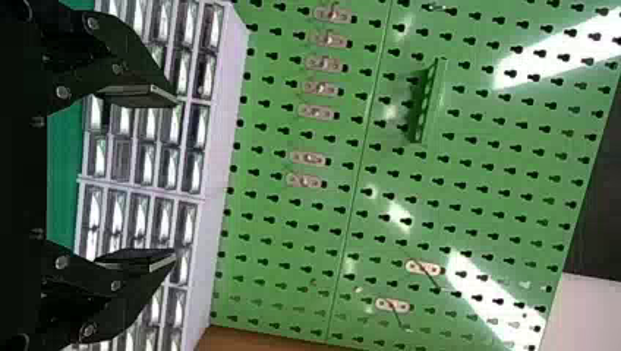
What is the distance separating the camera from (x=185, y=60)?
1.658 ft

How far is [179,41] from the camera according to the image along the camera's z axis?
507 mm

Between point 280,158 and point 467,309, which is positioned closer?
point 280,158

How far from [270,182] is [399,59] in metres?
0.374

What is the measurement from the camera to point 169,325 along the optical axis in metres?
0.579

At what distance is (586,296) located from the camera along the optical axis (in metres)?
0.891

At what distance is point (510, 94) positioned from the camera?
65.5cm

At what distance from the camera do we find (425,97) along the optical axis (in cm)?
61.2

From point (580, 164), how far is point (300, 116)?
0.613 meters

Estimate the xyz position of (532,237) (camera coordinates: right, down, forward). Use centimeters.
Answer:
(49.6, 13.4, 70.4)

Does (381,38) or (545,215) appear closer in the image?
(381,38)

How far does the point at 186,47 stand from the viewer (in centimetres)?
50.9

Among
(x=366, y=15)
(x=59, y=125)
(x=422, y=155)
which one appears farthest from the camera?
(x=422, y=155)

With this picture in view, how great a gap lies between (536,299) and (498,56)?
55.5cm

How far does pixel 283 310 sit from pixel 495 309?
494 mm

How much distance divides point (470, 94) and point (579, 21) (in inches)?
9.93

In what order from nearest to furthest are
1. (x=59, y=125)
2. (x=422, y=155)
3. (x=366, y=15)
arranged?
(x=59, y=125) → (x=366, y=15) → (x=422, y=155)

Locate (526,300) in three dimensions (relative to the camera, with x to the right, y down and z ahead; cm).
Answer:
(49.7, 28.4, 72.5)

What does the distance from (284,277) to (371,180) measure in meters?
0.295

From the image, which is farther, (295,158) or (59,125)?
(295,158)

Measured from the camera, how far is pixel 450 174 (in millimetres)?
685

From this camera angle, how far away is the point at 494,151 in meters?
0.675

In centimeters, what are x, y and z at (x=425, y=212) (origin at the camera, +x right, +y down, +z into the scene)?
(25.1, 7.6, 70.0)
